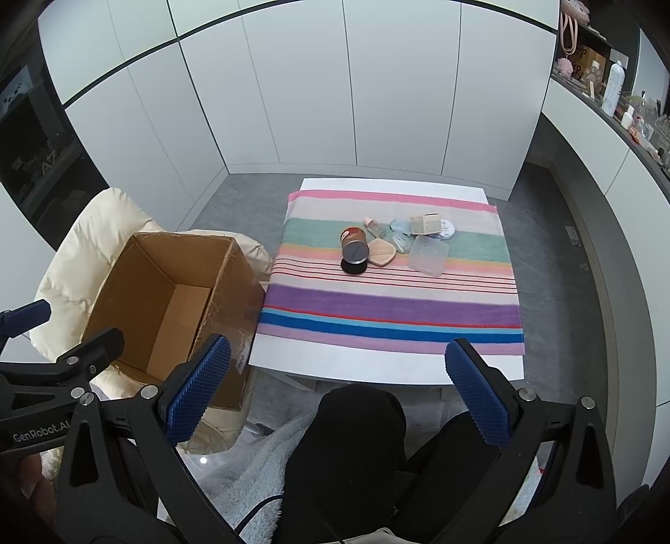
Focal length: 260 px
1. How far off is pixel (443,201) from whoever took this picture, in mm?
approximately 649 mm
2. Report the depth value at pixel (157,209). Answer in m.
approximately 1.095 m
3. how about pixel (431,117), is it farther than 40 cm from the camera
yes
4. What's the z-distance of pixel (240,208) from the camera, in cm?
approximately 139.8 cm
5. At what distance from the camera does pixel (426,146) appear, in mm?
approximately 1152 mm
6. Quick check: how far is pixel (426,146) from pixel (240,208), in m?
approximately 1.071 m
